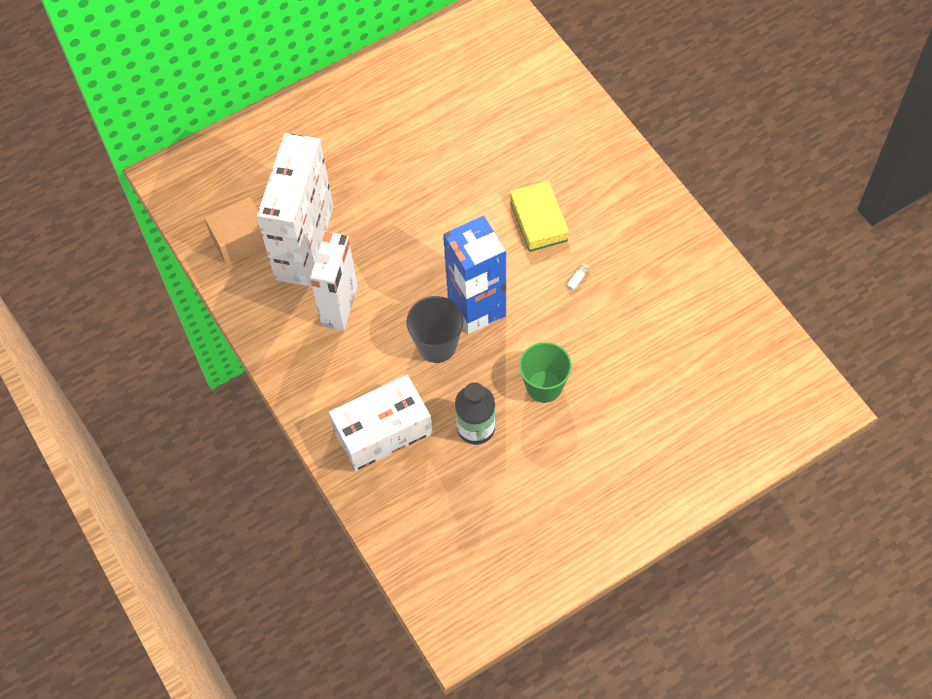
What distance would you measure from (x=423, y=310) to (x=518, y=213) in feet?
0.812

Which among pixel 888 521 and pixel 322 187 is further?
pixel 888 521

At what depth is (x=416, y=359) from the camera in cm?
226.1

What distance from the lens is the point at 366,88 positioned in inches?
98.47

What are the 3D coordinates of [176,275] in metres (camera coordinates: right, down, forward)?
(-0.563, -0.144, 2.780)

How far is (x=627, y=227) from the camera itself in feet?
7.746

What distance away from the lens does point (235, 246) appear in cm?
231.9

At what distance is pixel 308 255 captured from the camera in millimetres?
2281

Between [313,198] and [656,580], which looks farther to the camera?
[656,580]

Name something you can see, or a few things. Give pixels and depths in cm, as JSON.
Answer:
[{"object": "box", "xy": [295, 209], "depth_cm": 215.9}, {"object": "bottle", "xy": [475, 414], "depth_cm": 210.7}]

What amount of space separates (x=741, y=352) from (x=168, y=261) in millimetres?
1122

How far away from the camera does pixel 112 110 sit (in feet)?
7.569

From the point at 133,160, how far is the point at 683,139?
1536mm

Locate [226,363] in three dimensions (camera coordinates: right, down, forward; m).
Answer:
(-0.529, 0.031, 3.162)

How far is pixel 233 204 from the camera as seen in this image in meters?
2.335

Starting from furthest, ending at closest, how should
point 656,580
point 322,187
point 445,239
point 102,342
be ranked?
point 102,342 → point 656,580 → point 322,187 → point 445,239

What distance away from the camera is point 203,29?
2.277 m

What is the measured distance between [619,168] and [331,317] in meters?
0.559
